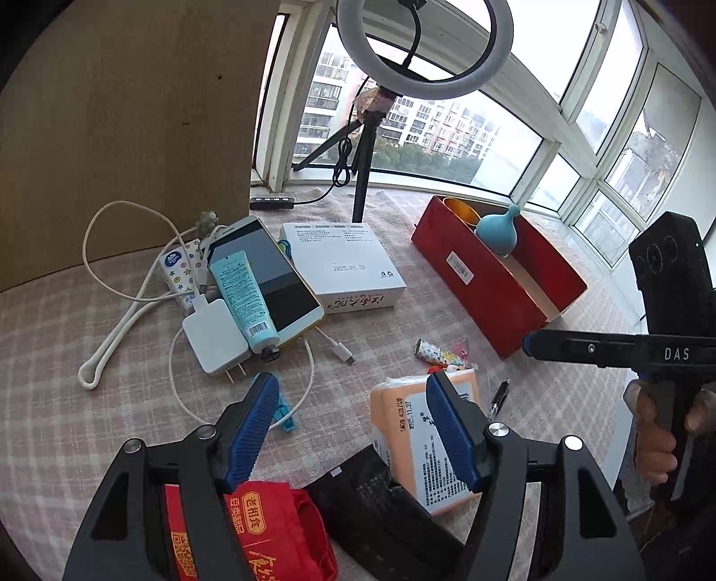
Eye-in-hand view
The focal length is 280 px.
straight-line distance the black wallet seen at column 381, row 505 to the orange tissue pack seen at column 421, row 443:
51 millimetres
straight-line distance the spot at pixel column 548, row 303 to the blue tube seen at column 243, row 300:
565 millimetres
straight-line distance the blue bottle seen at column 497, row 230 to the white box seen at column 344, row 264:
215 millimetres
